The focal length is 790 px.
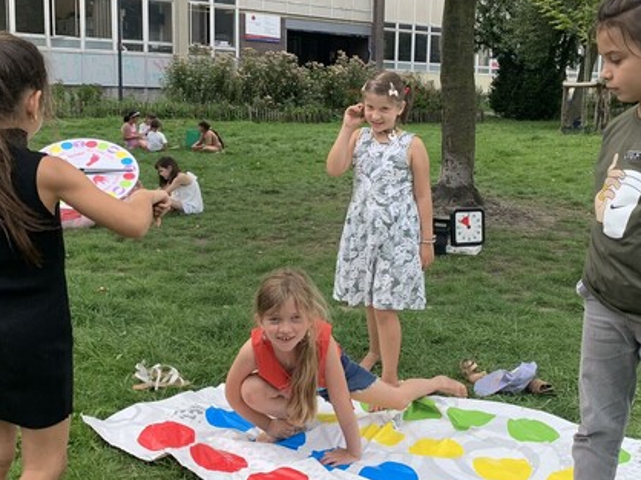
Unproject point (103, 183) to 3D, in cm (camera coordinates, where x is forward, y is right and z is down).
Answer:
(822, -218, -58)

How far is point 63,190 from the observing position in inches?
86.5

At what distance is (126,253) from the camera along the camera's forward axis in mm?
7612

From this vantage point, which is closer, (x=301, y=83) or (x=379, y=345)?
(x=379, y=345)

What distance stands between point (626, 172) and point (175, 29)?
90.1ft

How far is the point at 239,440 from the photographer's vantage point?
367 cm

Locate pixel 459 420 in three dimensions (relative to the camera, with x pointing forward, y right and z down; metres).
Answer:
(3.84, 0.68, 0.89)

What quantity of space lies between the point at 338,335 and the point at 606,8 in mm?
3313

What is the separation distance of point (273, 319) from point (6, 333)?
1240mm

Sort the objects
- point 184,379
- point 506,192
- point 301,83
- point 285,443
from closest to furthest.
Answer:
point 285,443 → point 184,379 → point 506,192 → point 301,83

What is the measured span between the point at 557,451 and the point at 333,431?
3.42 feet

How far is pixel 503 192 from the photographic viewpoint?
11.1 m

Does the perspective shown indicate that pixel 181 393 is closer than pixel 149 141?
Yes

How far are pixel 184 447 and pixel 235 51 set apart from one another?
27039 mm

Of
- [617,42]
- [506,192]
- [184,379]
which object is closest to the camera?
[617,42]

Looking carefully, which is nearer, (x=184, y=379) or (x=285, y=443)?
(x=285, y=443)

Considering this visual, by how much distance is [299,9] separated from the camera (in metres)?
30.7

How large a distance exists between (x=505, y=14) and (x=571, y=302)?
21.5 m

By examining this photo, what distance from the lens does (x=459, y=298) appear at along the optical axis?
19.8ft

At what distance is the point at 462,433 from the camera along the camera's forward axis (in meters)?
3.75

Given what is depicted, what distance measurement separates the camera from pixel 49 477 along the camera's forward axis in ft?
8.05

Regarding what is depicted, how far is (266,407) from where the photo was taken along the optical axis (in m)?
3.60

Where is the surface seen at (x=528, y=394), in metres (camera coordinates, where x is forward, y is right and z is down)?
(4.19, 1.12, 0.84)
